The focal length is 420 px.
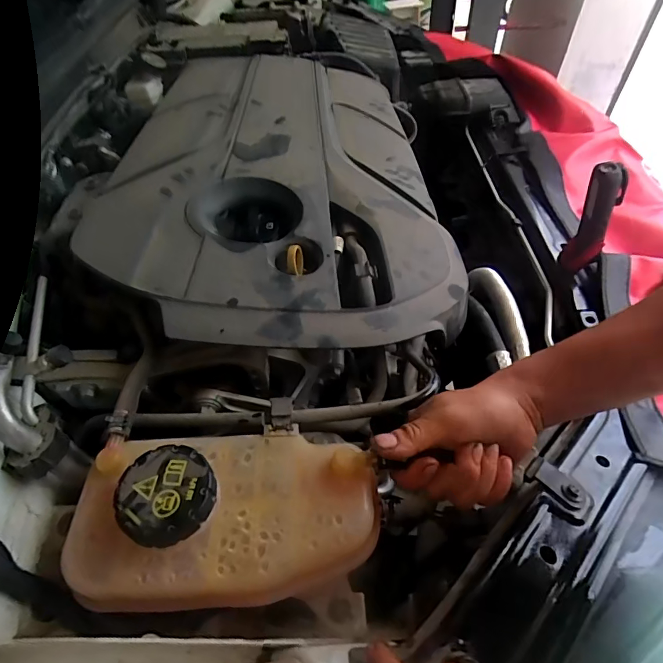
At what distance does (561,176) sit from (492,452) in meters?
0.592

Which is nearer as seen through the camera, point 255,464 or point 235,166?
point 255,464

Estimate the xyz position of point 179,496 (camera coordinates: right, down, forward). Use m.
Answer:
(-0.106, 0.115, 0.295)

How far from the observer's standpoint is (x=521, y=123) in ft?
2.759

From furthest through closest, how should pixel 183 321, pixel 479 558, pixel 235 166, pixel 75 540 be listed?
pixel 235 166, pixel 183 321, pixel 479 558, pixel 75 540

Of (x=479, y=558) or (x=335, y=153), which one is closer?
(x=479, y=558)

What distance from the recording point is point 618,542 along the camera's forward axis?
36.1 cm

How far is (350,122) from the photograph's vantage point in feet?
2.046

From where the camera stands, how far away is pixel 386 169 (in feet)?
1.845

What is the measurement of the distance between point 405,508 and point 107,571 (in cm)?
24.9

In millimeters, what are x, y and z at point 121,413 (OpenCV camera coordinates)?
(-173, 67, 347)

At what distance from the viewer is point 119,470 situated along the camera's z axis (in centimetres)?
32.8

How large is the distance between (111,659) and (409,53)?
1.203 m

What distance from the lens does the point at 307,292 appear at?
415 mm

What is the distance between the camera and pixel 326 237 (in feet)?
1.558

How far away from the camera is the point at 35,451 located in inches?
13.05

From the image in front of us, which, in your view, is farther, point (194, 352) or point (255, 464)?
point (194, 352)

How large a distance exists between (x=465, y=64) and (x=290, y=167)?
2.437ft

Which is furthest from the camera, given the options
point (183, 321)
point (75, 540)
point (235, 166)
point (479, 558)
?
point (235, 166)

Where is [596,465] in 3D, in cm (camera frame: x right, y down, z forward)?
(25.5, 12.9, 40.6)

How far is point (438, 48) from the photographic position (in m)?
1.095

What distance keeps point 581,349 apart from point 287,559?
0.893 feet

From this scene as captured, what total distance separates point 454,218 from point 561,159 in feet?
0.653
